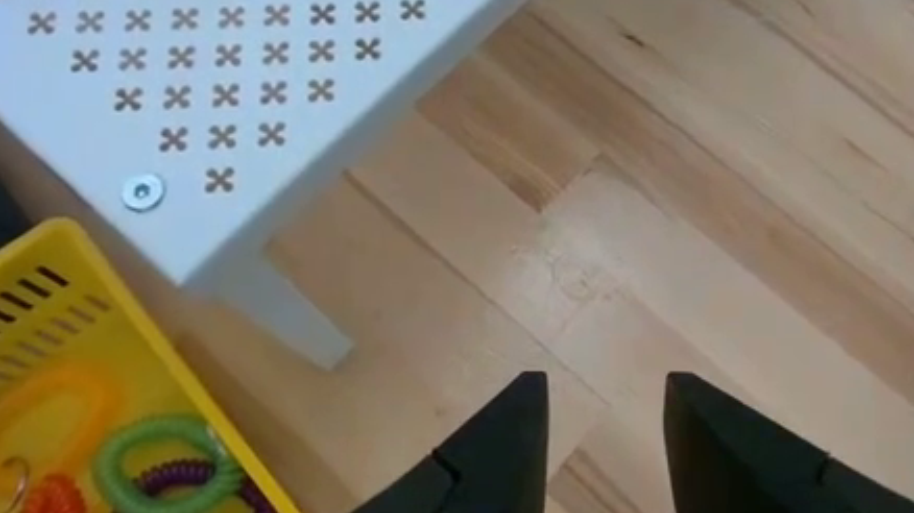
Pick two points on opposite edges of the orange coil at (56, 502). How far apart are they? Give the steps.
True span ~ 2.1 cm
Edges: (24, 504), (83, 501)
Apparent span = sqrt((83 - 24)**2 + (504 - 501)**2) = 59 px
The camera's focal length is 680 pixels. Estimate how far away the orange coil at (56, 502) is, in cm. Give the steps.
Depth = focal length * true span / apparent span = 680 * 2.1 / 59 = 24.2 cm
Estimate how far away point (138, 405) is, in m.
0.270
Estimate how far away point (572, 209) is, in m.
0.309
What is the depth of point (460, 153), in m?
0.313
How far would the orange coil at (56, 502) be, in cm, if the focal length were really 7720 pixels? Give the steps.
Depth = focal length * true span / apparent span = 7720 * 2.1 / 59 = 274.8 cm
